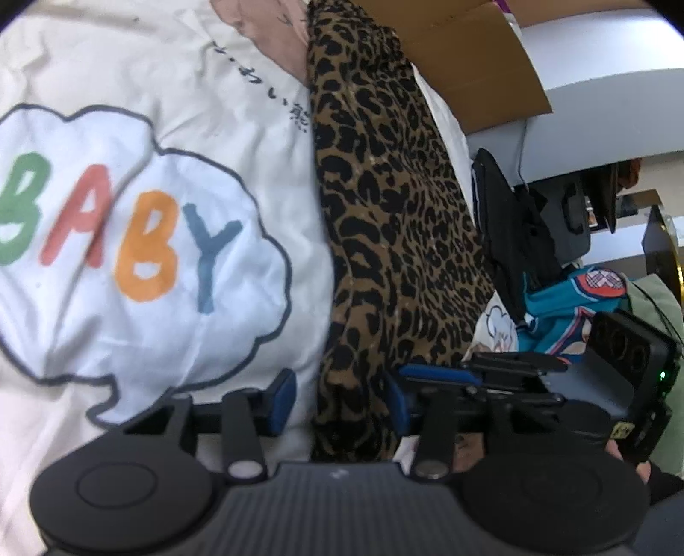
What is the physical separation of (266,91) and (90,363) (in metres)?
0.159

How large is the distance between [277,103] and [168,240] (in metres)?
0.107

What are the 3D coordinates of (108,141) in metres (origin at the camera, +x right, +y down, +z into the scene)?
(-0.086, -0.056, 0.084)

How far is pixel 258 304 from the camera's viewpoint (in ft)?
0.413

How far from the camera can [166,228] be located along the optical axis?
0.101 m

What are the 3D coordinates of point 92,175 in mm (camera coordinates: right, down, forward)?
(-86, -41, 79)

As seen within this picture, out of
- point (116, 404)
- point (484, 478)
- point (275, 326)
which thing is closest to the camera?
point (484, 478)

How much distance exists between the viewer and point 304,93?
17.5 centimetres

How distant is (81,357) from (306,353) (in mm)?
95

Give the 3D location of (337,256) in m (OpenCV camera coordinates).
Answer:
(-0.003, -0.019, 0.165)

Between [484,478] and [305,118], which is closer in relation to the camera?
[484,478]

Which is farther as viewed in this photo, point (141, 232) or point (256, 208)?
point (256, 208)

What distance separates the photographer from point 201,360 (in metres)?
0.104

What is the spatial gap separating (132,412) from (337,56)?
0.232 metres

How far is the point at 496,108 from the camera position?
0.440 meters

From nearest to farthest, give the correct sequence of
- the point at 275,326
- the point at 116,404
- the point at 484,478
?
the point at 484,478 → the point at 116,404 → the point at 275,326

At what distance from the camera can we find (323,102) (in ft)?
0.561

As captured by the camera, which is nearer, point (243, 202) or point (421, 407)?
point (421, 407)

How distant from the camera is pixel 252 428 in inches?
2.91

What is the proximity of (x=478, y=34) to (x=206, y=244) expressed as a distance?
584mm

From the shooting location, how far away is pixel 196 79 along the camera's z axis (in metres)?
0.116

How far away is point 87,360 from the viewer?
0.073 m

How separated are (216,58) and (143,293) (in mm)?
128
